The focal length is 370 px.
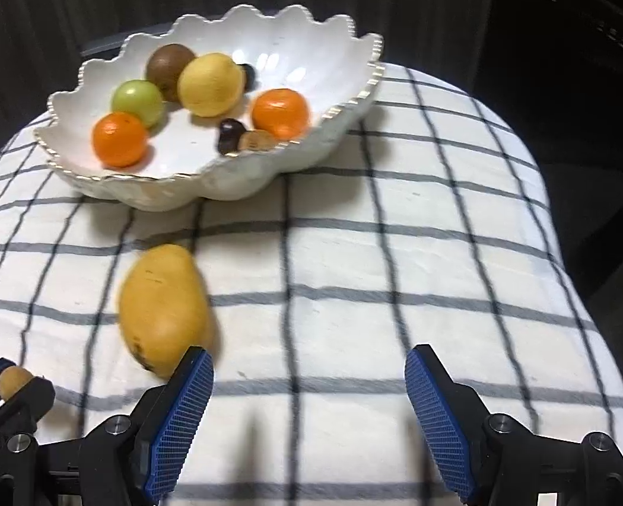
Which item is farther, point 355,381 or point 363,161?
point 363,161

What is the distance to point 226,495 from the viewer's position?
0.137m

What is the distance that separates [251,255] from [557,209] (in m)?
0.547

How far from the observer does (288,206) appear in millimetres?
244

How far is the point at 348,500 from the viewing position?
136 mm

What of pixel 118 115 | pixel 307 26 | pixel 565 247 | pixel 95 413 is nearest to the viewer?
pixel 95 413

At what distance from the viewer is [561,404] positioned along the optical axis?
153 mm

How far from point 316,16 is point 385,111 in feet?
1.795

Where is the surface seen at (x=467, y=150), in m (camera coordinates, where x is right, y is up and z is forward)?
(0.131, 0.086, 0.279)

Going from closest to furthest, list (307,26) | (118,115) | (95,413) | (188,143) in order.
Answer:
(95,413) < (118,115) < (188,143) < (307,26)

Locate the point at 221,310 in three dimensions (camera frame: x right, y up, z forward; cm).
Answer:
(-5.0, -3.2, 19.8)

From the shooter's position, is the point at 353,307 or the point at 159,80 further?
the point at 159,80

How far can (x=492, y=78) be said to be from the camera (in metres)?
0.678

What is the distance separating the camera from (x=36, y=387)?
12.5 cm

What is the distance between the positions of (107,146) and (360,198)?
0.194m

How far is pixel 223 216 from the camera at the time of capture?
0.241m

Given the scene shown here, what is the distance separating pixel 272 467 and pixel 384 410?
6.0 cm

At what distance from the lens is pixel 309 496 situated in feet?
0.450

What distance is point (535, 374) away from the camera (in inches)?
6.50

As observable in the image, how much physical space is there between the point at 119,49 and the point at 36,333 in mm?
816

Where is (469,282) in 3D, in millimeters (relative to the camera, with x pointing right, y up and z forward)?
(94, -17, 204)

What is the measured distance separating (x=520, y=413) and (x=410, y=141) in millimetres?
221

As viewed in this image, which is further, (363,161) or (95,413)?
(363,161)
